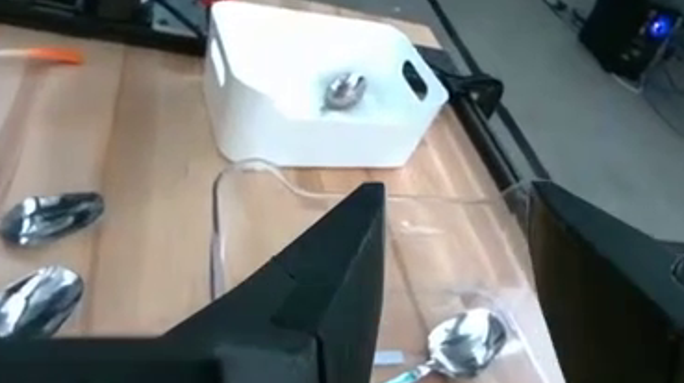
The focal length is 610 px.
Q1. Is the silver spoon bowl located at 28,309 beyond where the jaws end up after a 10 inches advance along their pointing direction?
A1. no

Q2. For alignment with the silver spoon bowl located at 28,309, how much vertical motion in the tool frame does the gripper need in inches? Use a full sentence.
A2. To bring the jaws onto the silver spoon bowl located at 28,309 vertically in the wrist view, the gripper should travel 5.9 inches down.

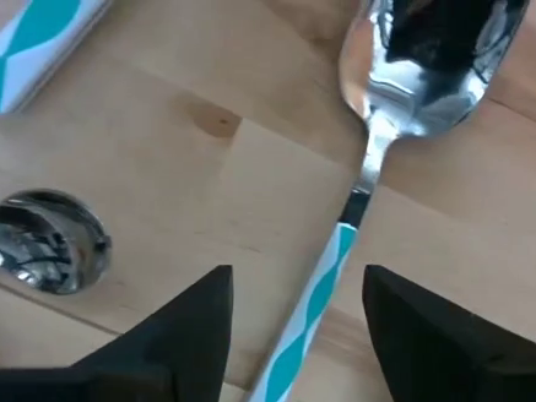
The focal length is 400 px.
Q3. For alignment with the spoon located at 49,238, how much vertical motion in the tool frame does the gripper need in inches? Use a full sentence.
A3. To bring the jaws onto the spoon located at 49,238 vertically in the wrist view, the gripper should travel 0.5 inches up.

